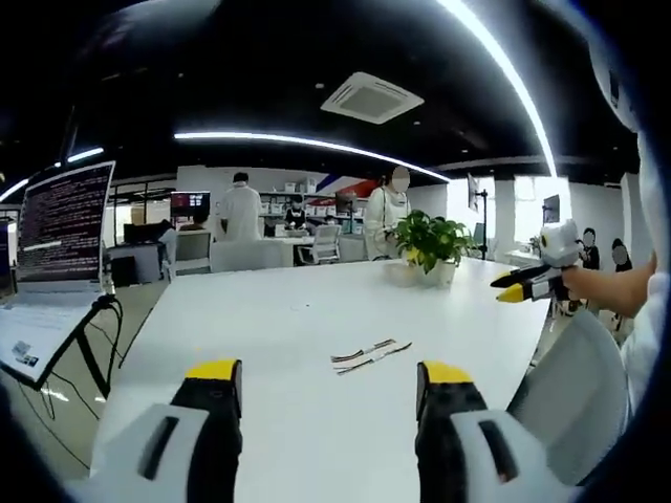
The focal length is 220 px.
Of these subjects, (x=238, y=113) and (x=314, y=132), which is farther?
(x=314, y=132)

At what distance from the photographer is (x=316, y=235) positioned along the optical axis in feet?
10.559

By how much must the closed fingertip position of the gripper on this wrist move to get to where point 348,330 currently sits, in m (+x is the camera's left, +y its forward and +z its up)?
(-0.042, 0.395, -0.120)

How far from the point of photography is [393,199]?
181.9cm

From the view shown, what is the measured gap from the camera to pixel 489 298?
27.76 inches

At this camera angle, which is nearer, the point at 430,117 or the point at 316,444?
the point at 316,444

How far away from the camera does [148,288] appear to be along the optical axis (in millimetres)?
2876

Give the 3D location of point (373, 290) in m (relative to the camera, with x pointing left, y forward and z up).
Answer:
(-0.161, 0.848, -0.118)

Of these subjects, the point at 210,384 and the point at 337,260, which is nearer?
the point at 210,384

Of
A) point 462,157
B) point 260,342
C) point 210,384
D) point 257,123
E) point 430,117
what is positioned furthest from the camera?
point 462,157

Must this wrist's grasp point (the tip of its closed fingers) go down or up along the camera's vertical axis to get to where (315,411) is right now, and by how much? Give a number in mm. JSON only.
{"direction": "down", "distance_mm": 161}

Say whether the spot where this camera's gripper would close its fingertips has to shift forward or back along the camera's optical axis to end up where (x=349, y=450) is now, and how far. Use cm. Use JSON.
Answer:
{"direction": "forward", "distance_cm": 6.5}

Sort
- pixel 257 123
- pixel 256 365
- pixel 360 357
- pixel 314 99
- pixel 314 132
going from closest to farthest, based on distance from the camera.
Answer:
1. pixel 256 365
2. pixel 360 357
3. pixel 314 99
4. pixel 257 123
5. pixel 314 132

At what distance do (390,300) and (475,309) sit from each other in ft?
0.992

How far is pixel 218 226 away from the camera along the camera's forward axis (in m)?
2.487

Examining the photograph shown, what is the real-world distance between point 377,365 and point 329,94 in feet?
10.075

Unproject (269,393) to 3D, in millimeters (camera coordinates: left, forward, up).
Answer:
(96, 288, -205)

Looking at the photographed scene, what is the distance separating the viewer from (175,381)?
0.264 meters

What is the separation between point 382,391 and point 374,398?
0.071 ft

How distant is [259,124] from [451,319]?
390.8 centimetres

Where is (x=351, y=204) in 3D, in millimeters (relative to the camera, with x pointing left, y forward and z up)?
(-422, 4720, 1213)

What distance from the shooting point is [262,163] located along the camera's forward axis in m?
5.370

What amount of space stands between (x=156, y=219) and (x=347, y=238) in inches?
188.95

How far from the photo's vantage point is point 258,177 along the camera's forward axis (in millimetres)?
5481

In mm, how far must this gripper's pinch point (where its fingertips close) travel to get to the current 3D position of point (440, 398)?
72

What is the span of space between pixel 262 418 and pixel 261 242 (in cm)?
111.9

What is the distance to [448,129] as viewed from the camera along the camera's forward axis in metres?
2.976
